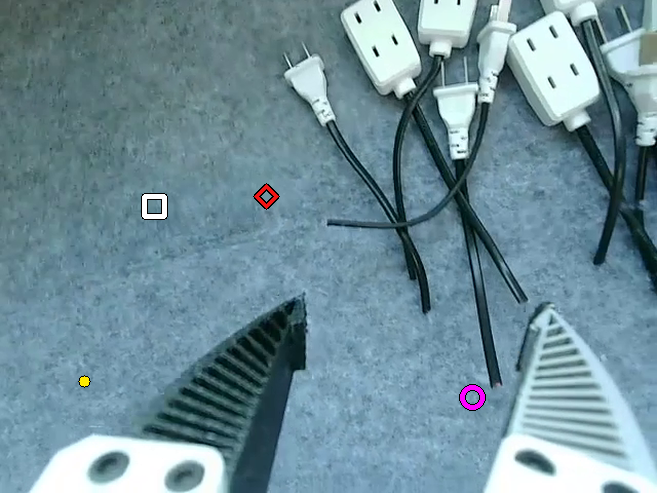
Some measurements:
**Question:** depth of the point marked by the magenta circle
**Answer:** Roughly 26.5 cm

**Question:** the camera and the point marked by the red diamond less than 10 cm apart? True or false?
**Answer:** False

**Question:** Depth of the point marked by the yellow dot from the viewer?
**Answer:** Roughly 32.7 cm

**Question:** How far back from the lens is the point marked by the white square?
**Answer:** Roughly 31.5 cm

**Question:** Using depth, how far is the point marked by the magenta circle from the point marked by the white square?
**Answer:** Roughly 23.5 cm

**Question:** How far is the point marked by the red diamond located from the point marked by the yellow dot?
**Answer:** Roughly 18.5 cm

